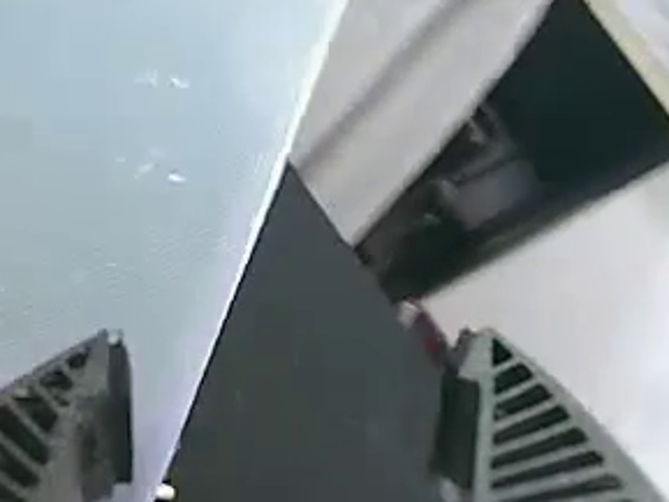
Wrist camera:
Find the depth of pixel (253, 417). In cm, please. 45.8 centimetres
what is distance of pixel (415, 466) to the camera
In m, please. 0.527 metres
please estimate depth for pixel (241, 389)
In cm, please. 46.0 centimetres
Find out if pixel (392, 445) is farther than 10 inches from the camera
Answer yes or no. yes
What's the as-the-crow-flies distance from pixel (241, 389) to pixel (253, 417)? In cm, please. 1.3 centimetres
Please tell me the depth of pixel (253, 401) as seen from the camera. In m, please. 0.463 metres
